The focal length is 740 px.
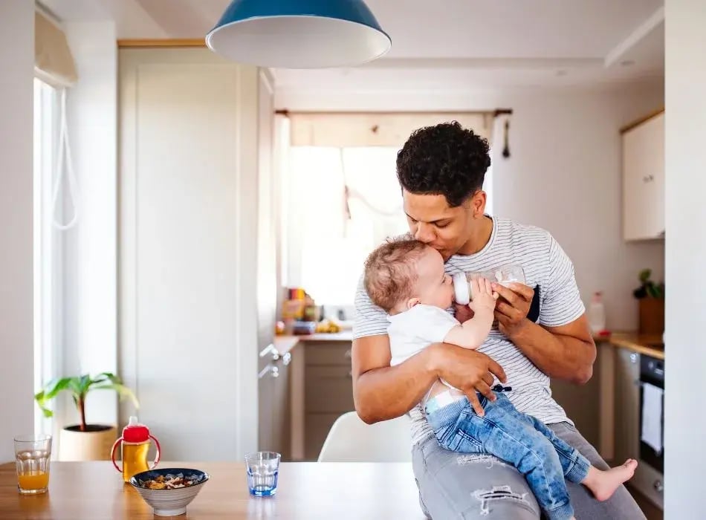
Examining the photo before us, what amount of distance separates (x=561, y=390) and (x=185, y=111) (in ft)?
9.91

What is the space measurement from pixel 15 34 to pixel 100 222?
4.29ft

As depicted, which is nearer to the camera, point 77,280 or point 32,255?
point 32,255

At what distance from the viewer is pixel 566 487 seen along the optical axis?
1490mm

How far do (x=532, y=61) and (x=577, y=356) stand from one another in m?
3.28

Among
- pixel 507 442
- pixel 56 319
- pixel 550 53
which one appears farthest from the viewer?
pixel 550 53

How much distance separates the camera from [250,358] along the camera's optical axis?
131 inches

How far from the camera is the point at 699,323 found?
2172 millimetres

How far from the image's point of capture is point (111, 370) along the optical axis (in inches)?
129

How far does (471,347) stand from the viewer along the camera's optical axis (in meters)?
1.46

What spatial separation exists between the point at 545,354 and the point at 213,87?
225 cm

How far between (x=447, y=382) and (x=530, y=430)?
0.18m

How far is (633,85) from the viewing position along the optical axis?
4992 mm

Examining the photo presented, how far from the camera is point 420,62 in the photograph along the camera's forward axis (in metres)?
4.54

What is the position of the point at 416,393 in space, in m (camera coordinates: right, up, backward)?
(0.12, -0.26, -1.43)

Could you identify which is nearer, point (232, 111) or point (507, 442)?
point (507, 442)

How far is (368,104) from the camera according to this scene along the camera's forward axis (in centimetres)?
526

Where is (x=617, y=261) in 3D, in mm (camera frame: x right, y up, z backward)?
(1819, -8, -5066)

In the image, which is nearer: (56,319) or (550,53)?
(56,319)

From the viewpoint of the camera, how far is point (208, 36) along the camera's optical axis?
157 cm

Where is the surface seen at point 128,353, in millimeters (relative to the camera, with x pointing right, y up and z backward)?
(-1016, -425, -3326)

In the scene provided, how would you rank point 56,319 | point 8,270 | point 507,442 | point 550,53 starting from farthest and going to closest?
point 550,53 > point 56,319 > point 8,270 > point 507,442

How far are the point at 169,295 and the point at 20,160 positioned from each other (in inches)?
51.8
